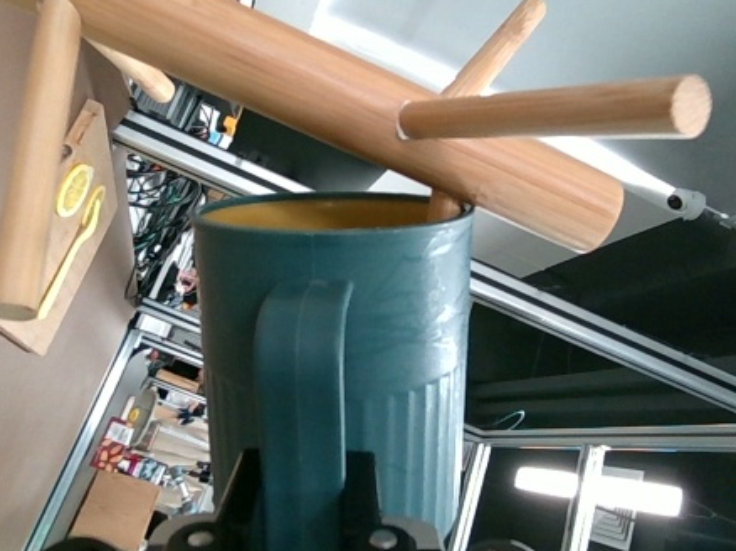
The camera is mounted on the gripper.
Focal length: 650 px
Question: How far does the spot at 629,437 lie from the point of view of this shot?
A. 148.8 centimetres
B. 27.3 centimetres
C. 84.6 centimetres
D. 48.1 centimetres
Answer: A

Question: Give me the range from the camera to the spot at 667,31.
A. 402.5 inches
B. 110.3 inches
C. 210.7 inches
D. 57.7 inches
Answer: B

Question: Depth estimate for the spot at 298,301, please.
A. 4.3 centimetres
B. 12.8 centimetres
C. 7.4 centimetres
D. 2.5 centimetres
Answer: B

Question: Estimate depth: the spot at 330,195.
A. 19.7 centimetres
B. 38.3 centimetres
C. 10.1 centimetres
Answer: A

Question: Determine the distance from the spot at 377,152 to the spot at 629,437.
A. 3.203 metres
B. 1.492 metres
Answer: B

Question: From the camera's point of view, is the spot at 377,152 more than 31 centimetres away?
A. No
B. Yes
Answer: A

